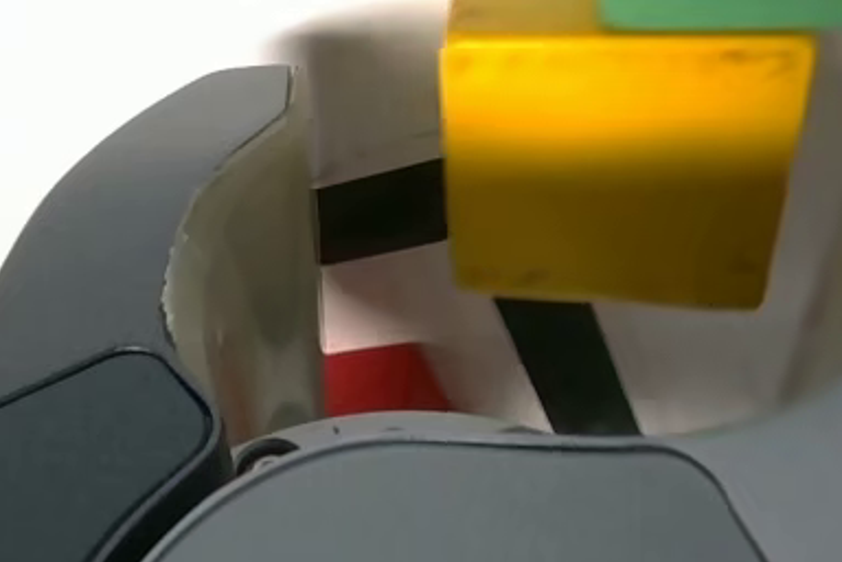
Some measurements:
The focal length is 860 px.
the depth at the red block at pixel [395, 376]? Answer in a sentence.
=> The red block at pixel [395, 376] is at a depth of 18.4 centimeters.
